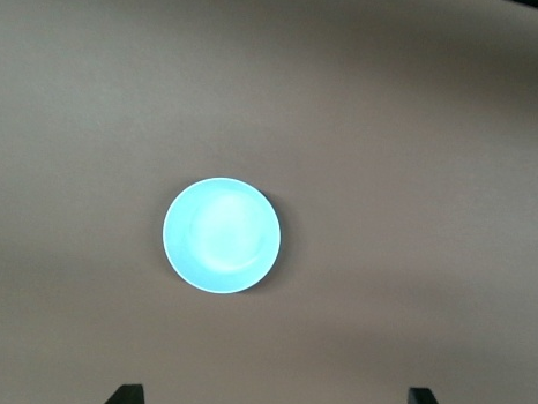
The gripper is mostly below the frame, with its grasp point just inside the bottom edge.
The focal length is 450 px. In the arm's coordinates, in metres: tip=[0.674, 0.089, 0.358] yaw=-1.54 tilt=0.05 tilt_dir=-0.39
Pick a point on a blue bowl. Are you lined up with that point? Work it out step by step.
Blue bowl: pixel (221, 226)
Spot straight below the gripper: (291, 266)
Gap right in the image ~ -0.077 m
Gap up in the image ~ 0.046 m
Image right, in the arm's axes = (cos(yaw), sin(yaw)) = (cos(-1.54), sin(-1.54)) = (0.031, -1.000)
Image up, in the arm's axes = (-sin(yaw), cos(yaw)) = (1.000, 0.031)
Move = gap right * image right + gap up * image up = -0.077 * (0.031, -1.000) + 0.046 * (1.000, 0.031) = (0.044, 0.078) m
New position = tip + move = (0.674, 0.089) + (0.044, 0.078) = (0.718, 0.167) m
Length of the move = sqrt(0.044**2 + 0.078**2) = 0.090 m
Lined up (within 0.02 m)? 0.090 >= 0.02, so no
